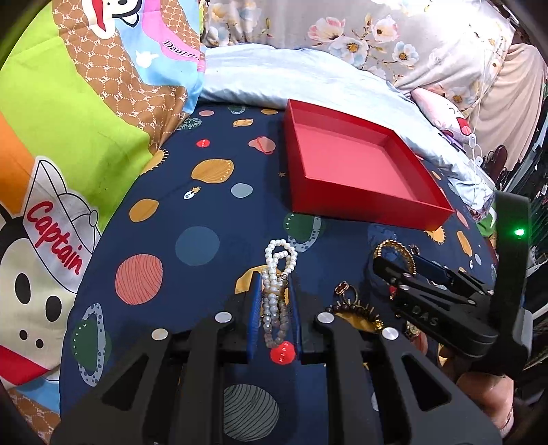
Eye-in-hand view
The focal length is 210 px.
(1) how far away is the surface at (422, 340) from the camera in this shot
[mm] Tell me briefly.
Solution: The z-distance from the camera to the surface at (422, 340) is 155 millimeters.
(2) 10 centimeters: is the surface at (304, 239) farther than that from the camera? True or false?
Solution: True.
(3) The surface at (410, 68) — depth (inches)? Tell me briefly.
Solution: Relative to the camera, the surface at (410, 68) sits at a depth of 30.9 inches.
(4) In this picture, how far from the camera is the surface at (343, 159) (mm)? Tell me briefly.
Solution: From where the picture was taken, the surface at (343, 159) is about 322 millimeters away.
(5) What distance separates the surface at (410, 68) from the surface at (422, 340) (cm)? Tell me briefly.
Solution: The surface at (410, 68) and the surface at (422, 340) sit about 136.1 centimeters from each other.
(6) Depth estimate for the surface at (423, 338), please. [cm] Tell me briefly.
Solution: The depth of the surface at (423, 338) is 15.7 centimeters.
